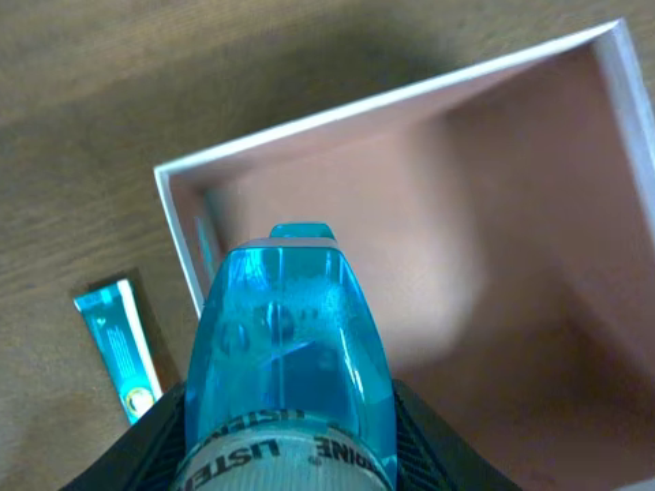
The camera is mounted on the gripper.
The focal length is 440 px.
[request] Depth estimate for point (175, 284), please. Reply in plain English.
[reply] From the lens, point (175, 284) is about 26.2 centimeters away.
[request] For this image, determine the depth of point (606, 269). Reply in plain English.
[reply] The camera sees point (606, 269) at a depth of 23.0 centimeters.
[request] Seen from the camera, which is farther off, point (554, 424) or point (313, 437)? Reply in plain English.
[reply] In this photo, of point (554, 424) and point (313, 437), the more distant one is point (554, 424).
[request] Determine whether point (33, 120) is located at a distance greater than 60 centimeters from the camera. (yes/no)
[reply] no
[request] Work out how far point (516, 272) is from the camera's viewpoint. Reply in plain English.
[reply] Point (516, 272) appears at a camera distance of 27.6 centimeters.
